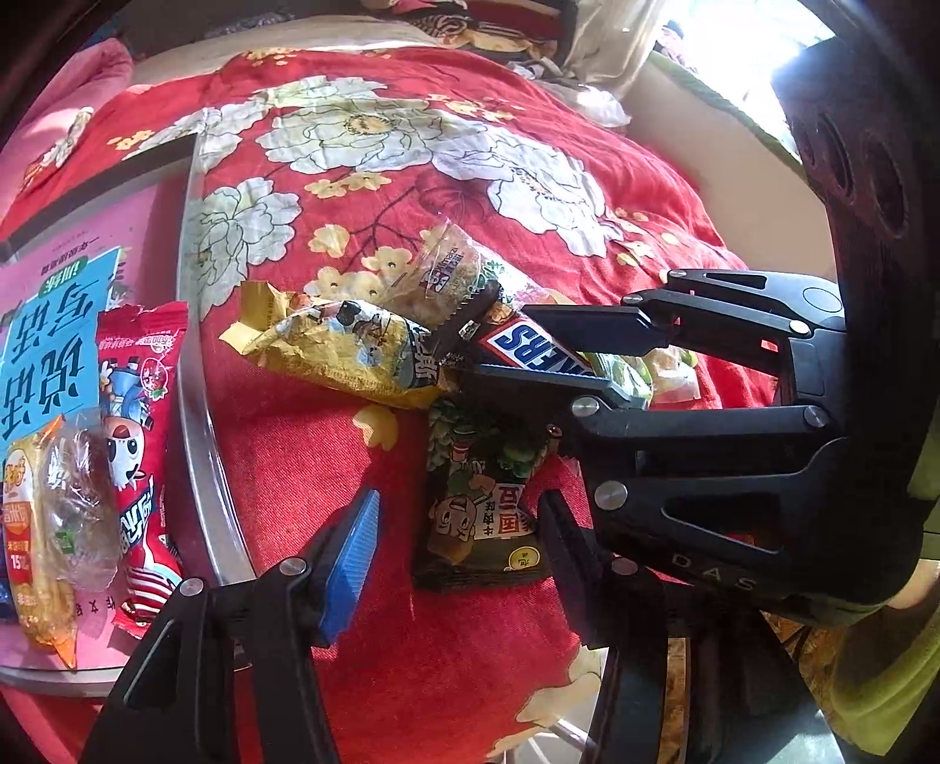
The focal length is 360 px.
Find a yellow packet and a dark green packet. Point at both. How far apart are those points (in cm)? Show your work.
Yellow packet: pixel (351, 346), depth ≈ 11.9 cm
Dark green packet: pixel (481, 539), depth ≈ 11.3 cm
Difference in the image plane ≈ 7.8 cm
Depth difference = 11.9 - 11.3 = 0.6 cm
Straight-line distance = √(difference in the image plane² + depth difference²) = √(7.8² + 0.6²) = 7.8 cm
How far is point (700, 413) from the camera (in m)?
0.071
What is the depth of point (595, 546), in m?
0.080
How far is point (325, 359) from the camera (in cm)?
11.4
